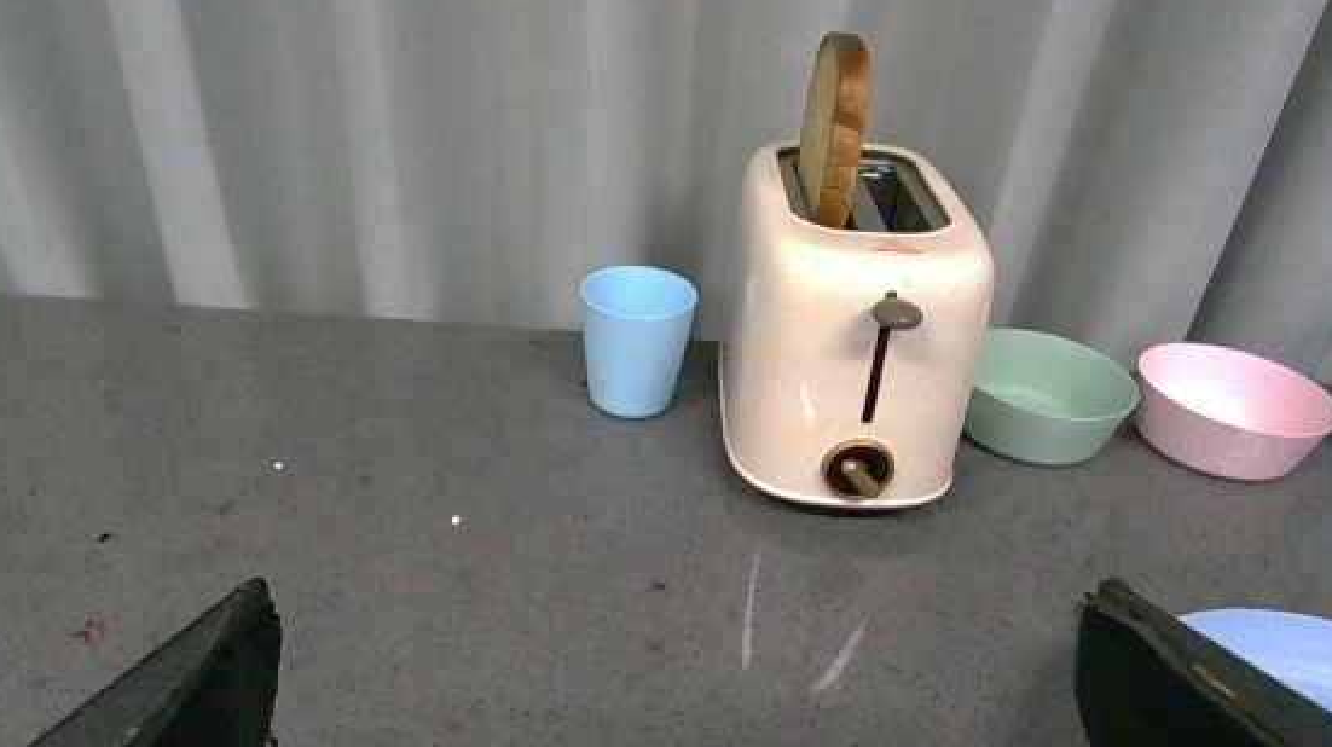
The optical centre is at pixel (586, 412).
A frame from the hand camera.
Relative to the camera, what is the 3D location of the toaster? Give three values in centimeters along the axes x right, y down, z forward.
(14.0, -3.8, 50.2)
